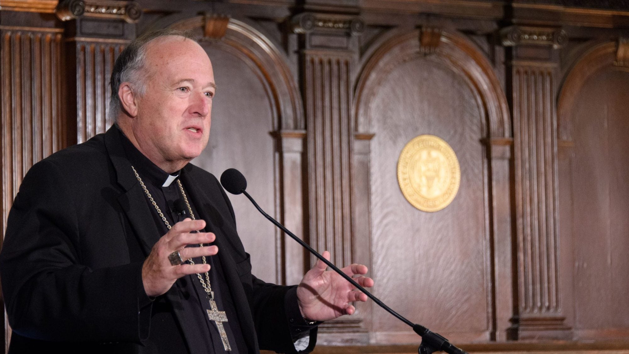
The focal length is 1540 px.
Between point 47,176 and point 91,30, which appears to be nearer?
point 47,176

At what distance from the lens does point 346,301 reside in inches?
201

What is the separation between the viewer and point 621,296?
1387 centimetres

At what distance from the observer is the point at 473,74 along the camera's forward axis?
1340 centimetres

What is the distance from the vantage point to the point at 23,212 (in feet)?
13.7

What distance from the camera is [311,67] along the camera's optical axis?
12375 millimetres

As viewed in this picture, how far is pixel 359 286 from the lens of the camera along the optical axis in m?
4.69

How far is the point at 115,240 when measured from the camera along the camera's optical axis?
4.37 m

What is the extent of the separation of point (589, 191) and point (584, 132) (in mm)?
542

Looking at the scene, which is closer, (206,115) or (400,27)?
(206,115)

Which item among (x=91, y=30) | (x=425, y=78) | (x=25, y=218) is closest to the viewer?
(x=25, y=218)

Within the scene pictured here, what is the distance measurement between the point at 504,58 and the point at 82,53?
13.6 ft

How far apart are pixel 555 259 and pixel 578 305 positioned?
0.54 m

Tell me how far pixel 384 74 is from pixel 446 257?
5.39 ft

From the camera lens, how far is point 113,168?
4.73 m

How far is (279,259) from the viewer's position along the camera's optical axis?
12.2 m

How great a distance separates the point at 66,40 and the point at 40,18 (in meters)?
0.25

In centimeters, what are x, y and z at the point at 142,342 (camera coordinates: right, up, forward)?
(-44, -43, 398)

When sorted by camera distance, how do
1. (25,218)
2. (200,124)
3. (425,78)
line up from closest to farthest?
(25,218) → (200,124) → (425,78)

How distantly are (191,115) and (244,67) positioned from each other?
24.5ft

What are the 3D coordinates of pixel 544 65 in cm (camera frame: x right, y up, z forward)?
(202, 98, 1355)

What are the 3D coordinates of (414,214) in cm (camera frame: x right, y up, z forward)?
(85, -31, 1306)
